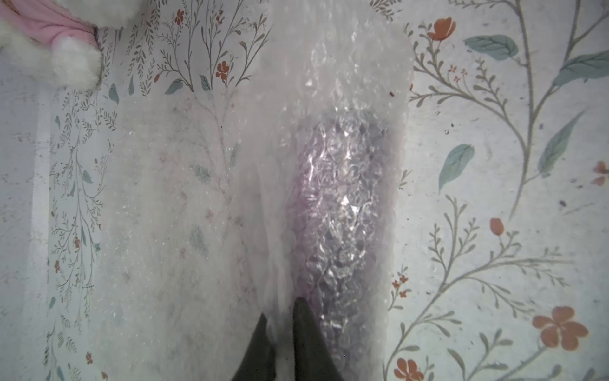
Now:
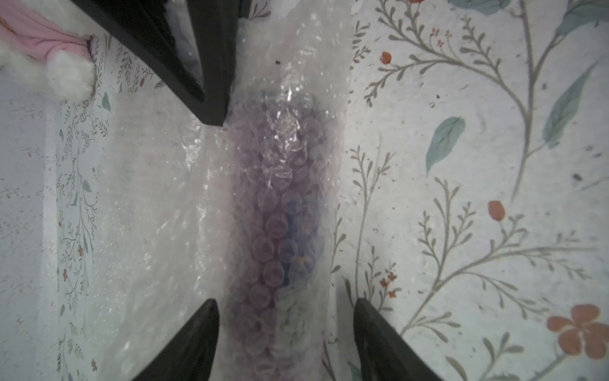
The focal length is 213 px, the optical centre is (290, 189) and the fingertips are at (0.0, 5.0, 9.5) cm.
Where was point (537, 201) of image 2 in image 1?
[530, 221]
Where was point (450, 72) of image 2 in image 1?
[464, 105]
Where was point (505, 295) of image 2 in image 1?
[500, 297]
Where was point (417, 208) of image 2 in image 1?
[429, 220]
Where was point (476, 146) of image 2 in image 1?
[483, 171]
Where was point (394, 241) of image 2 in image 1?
[406, 248]
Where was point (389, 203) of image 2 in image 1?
[404, 214]
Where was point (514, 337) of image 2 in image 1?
[505, 332]
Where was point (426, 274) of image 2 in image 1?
[434, 278]
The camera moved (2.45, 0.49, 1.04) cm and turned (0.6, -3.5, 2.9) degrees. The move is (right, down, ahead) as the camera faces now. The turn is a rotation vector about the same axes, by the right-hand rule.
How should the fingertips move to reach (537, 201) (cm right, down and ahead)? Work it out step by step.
Same point in image 1: (530, 221)
Lens distortion: small
Corrected for the turn = (530, 221) rotated by (-0.6, 3.5, -2.9) degrees = (564, 212)
Shift in x = 564 − 537 = 27 px
Pixels from centre = 564 − 290 = 274 px
Depth = (focal length × move right − pixels from centre × move ahead) ÷ shift = (213 × 2.45 − 274 × 1.04) ÷ 27 = (521.85 − 284.96) ÷ 27 = 236.89 ÷ 27 = 8.8 cm
Right of the camera = (x − centre x) × depth ÷ focal length = (537 − 290) × 8.8 ÷ 213 = 10.2 cm
Down from the camera = (y − centre y) × depth ÷ focal length = (201 − 189) × 8.8 ÷ 213 = 0.5 cm
Offset = (right, down, depth) − fingertips = (10.2, 0.5, 8.8) − (0.0, 5.0, 9.5) = (10.2, -4.5, -0.7) cm
If I closed now, would that point be between the fingertips? no
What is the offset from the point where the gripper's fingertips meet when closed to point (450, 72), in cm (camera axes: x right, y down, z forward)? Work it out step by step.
Same point in image 1: (464, 105)
Lens distortion: small
Corrected for the turn = (464, 105) rotated by (-0.6, 3.5, -2.9) degrees = (481, 94)
Shift in x = 481 − 450 = 31 px
Pixels from centre = 481 − 290 = 191 px
Depth = (focal length × move right − pixels from centre × move ahead) ÷ shift = (213 × 2.45 − 191 × 1.04) ÷ 31 = (521.85 − 198.64) ÷ 31 = 323.21 ÷ 31 = 10.4 cm
Right of the camera ≈ 7.9 cm
Down from the camera ≈ -5.3 cm
Offset = (right, down, depth) − fingertips = (7.9, -5.3, 10.4) − (0.0, 5.0, 9.5) = (7.9, -10.3, 0.9) cm
If I closed now, would that point be between the fingertips? no
